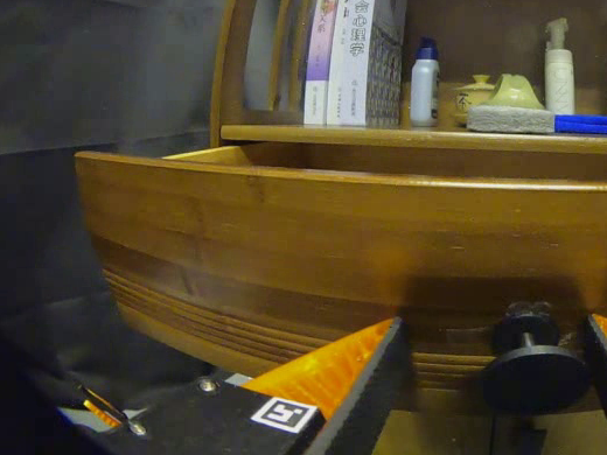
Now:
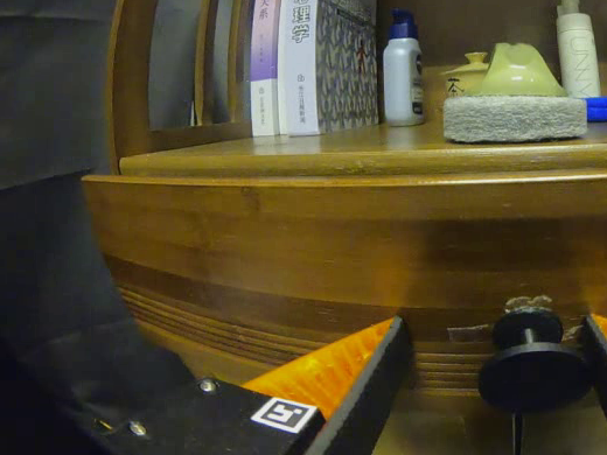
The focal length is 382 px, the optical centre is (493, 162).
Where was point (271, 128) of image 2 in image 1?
[320, 119]
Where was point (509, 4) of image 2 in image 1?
[511, 36]
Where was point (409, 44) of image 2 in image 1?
[431, 65]
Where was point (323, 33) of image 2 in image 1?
[372, 51]
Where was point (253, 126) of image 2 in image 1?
[305, 115]
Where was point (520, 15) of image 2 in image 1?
[518, 47]
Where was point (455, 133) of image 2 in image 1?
[478, 125]
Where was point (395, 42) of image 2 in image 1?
[421, 62]
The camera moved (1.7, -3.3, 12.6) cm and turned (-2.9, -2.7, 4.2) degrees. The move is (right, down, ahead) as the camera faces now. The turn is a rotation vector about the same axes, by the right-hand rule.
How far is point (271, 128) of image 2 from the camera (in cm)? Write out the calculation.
Match in image 1: (320, 119)
Lens distortion: too large to triangulate
Estimated depth ≈ 33.8 cm
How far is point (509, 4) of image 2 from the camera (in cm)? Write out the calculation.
Match in image 1: (511, 36)
Lens distortion: too large to triangulate
Estimated depth ≈ 48.3 cm
